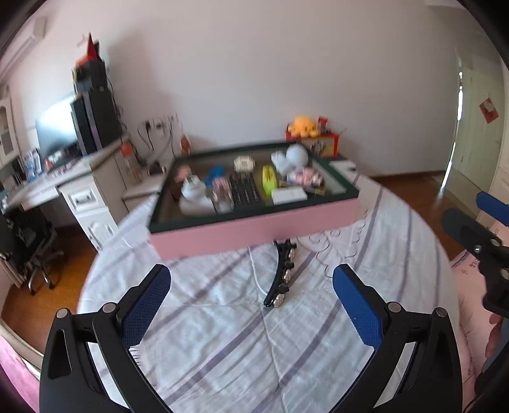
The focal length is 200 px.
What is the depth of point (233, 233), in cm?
23.2
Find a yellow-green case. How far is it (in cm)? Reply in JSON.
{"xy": [269, 179], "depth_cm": 35.0}
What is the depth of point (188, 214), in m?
0.29
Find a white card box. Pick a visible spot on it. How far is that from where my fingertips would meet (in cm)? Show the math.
Where the fingertips would meet: at (249, 260), depth: about 13.1 cm
White card box: at (289, 194), depth: about 29.3 cm
Ahead = object depth - fingertip depth = 29.3 - 13.1 = 16.2 cm
Right of the fingertips: about 6.1 cm
Down from the fingertips: about -5.6 cm
Straight-line distance = sqrt(ahead^2 + right^2 + down^2) = sqrt(16.2^2 + 6.1^2 + (-5.6)^2) = 18.2 cm
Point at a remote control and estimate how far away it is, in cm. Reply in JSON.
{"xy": [243, 187], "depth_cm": 33.1}
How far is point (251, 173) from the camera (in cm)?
38.7
